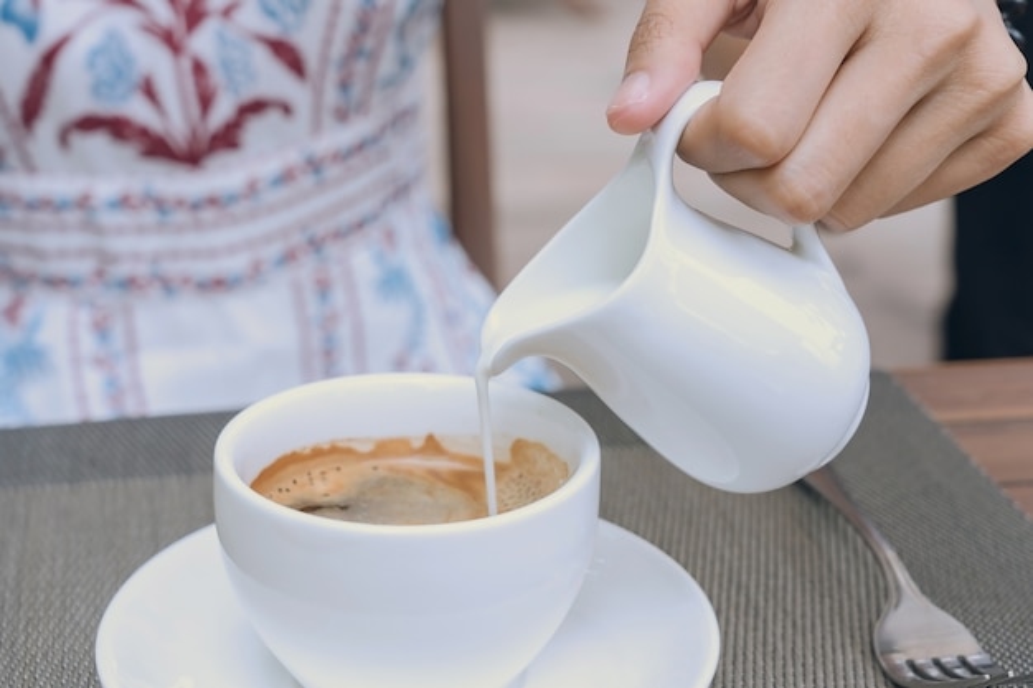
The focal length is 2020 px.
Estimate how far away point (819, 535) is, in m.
0.558
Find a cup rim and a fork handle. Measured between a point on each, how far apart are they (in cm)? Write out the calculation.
Cup rim: pixel (391, 528), depth ≈ 43.7 cm
Fork handle: pixel (862, 527), depth ≈ 55.5 cm
Offset across the image ≈ 12.2 cm
Depth offset = 55.5 - 43.7 = 11.8 cm
Total distance = √(offset across the image² + depth offset²) = √(12.2² + 11.8²) = 17.0 cm
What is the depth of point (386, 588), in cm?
44.1
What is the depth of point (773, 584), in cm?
53.1
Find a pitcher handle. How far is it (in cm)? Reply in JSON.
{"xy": [665, 159], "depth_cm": 45.9}
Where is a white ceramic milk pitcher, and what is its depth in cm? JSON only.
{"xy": [692, 327], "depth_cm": 45.3}
